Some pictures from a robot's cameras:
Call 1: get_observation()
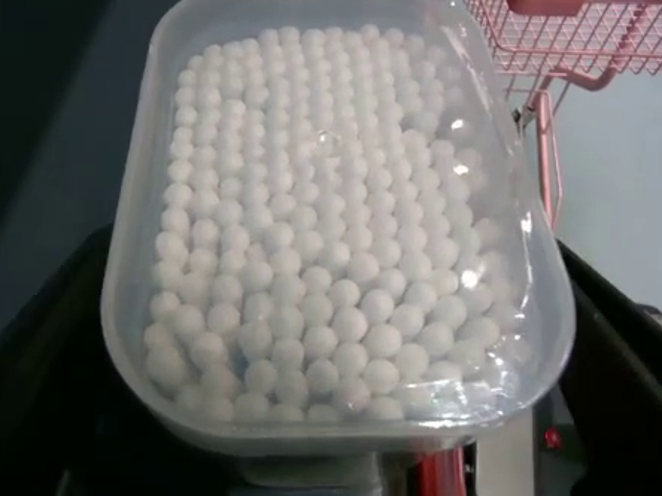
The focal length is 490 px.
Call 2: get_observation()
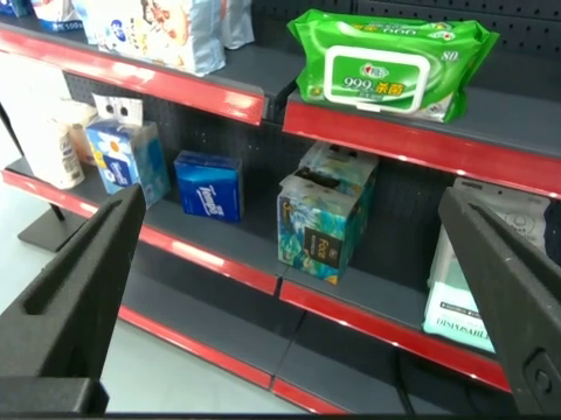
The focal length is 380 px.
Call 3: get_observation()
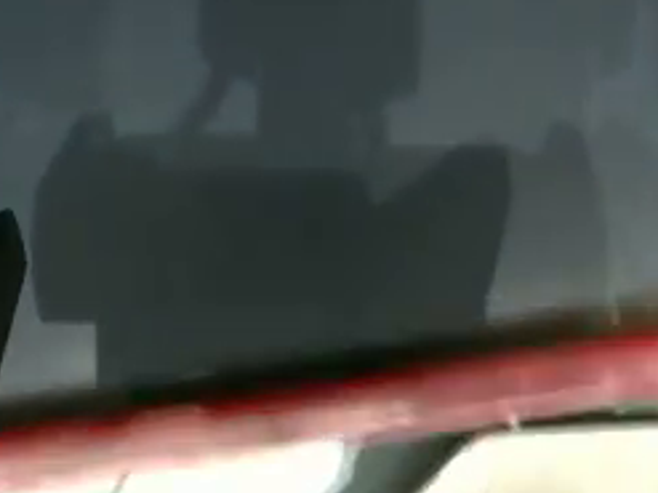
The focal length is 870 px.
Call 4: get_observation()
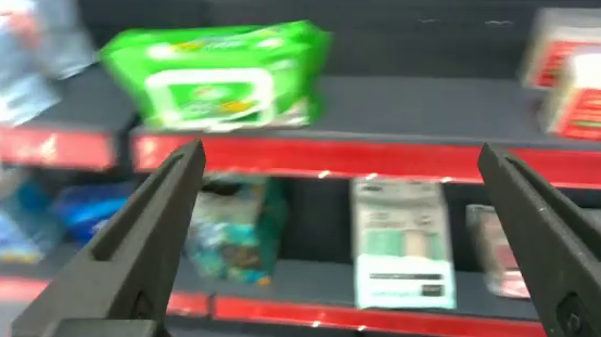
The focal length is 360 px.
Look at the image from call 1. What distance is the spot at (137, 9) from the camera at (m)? 0.22 m
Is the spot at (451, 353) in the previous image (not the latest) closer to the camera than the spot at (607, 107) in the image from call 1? yes
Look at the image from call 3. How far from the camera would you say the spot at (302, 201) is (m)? 0.18 m
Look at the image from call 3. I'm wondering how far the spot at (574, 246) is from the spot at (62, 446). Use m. 0.11 m
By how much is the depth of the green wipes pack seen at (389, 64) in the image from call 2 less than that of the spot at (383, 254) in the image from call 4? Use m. 0.23 m
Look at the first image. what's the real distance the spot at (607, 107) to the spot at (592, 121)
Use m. 0.07 m
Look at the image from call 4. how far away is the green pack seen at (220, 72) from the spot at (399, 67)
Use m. 0.28 m
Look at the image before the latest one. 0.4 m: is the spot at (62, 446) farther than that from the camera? no
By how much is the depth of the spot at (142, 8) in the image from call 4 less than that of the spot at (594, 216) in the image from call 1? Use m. 0.56 m
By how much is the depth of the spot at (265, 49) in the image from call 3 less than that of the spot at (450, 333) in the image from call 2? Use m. 0.49 m
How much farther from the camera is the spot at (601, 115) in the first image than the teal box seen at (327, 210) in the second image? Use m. 0.70 m
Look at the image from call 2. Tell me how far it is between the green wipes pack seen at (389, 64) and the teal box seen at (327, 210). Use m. 0.29 m
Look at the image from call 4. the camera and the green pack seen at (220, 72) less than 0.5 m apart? yes
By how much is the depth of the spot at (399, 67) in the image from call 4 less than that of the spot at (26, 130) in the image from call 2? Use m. 0.51 m
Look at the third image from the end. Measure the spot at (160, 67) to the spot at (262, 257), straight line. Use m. 0.45 m
